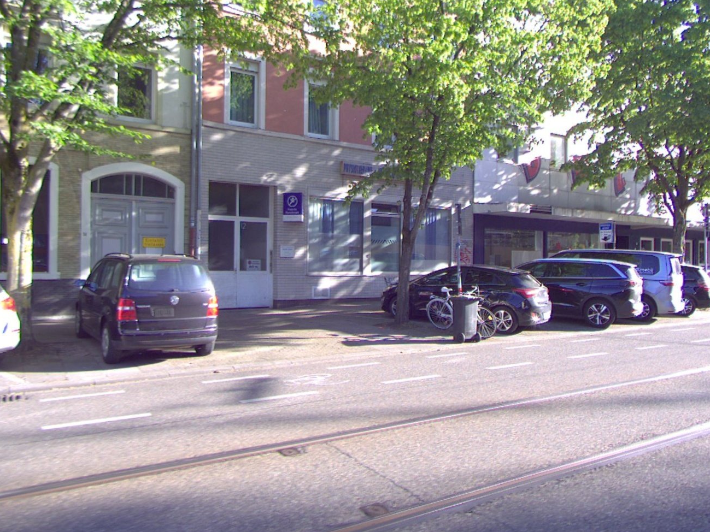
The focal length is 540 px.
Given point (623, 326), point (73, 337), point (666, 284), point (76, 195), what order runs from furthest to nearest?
point (666, 284) > point (623, 326) > point (76, 195) > point (73, 337)

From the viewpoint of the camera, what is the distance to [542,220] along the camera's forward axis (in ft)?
75.6

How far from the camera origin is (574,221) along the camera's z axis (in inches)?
957

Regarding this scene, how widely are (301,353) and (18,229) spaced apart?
5.01m

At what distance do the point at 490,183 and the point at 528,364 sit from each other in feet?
45.5

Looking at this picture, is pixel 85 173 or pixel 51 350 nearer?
pixel 51 350

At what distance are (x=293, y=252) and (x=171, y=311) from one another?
831cm

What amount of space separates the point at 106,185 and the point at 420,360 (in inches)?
489

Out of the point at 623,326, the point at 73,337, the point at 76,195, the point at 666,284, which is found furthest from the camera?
the point at 666,284

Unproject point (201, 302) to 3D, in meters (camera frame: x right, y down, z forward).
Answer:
(-2.40, 0.55, 8.25)

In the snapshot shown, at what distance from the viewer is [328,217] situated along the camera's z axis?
17262 mm

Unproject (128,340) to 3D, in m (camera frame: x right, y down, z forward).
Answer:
(-3.30, 1.04, 7.63)

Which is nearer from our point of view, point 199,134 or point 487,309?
point 487,309

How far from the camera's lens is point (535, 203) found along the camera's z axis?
20.3 m

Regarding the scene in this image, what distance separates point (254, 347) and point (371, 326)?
337 cm

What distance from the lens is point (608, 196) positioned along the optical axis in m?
25.6

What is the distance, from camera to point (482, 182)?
2094 centimetres

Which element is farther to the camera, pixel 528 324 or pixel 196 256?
pixel 196 256

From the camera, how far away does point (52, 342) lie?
31.4ft

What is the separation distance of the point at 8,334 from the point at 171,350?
8.59 feet

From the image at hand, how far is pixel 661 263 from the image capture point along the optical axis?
15.3 metres

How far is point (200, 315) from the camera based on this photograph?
8302mm

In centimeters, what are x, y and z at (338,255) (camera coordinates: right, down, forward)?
(-58, -33, 1743)
